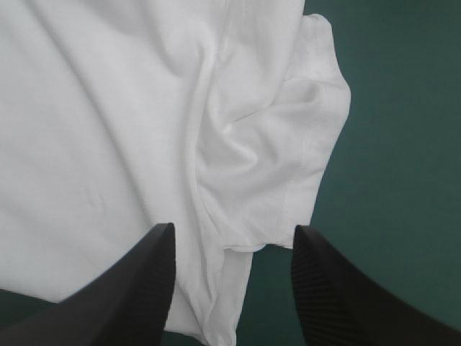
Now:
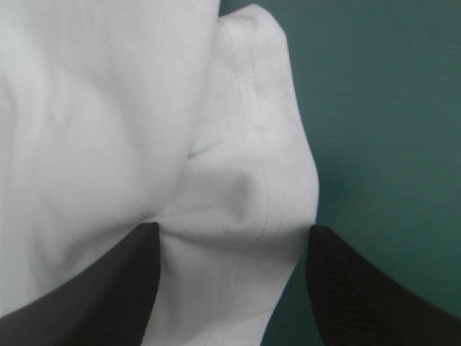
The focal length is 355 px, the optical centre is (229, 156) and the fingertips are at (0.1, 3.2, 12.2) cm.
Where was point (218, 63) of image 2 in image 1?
[300, 34]
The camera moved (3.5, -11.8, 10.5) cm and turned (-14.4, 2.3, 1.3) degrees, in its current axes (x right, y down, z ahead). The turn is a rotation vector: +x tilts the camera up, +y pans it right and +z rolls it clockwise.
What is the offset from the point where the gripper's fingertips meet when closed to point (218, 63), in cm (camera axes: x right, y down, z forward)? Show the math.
Same point in image 1: (300, 34)
Lens distortion: small
Without the rotation = (300, 34) rotated by (14.4, -2.3, -1.3) degrees = (289, -78)
Shift in y = -78 - 63 = -141 px
Pixels from centre = -78 - 156 = -234 px
Depth = (focal length * move down - pixels from centre * move ahead) / shift = (355 * (-11.8) - (-234) * 10.5) / (-141) = (-4189 - (-2457)) / (-141) = -1732 / (-141) = 12.3 cm
Right of the camera = (x - centre x) * depth / focal length = (218 - 229) * 12.3 / 355 = -0.4 cm
Down from the camera = (y - centre y) * depth / focal length = (63 - 156) * 12.3 / 355 = -3.2 cm
From the fingertips = (right, down, depth) - fingertips = (-0.4, -3.2, 12.3) - (0.1, 3.2, 12.2) = (-0.5, -6.4, 0.1) cm
Between the fingers? no
